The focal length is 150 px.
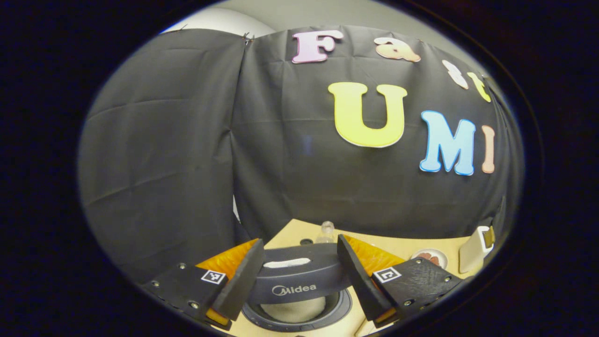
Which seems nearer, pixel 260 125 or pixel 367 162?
pixel 367 162

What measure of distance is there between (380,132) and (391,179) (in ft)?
0.740

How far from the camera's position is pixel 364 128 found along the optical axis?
54.4cm

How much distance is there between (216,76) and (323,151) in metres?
0.729

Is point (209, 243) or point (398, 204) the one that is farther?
point (209, 243)

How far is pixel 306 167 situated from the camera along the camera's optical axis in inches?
25.97

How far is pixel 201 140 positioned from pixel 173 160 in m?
0.181

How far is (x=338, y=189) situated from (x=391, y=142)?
0.322 m

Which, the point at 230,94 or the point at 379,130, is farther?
the point at 230,94

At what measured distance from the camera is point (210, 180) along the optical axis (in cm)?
67.1

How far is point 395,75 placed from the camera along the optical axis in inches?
16.21

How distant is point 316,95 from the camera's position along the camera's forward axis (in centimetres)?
57.5

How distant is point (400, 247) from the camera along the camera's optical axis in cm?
48.0

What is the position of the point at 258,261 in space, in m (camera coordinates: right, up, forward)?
(-0.042, -0.099, 0.118)

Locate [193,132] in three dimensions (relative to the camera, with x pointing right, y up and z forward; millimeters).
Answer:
(-507, 218, 554)

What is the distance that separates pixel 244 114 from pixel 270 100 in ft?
0.513

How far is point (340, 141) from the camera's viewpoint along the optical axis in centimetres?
58.3

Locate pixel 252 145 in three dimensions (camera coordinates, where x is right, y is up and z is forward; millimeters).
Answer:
(-243, 154, 716)

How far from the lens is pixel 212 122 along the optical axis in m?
0.623

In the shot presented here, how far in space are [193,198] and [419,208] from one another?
1.107 m

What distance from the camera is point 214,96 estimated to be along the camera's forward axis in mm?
583
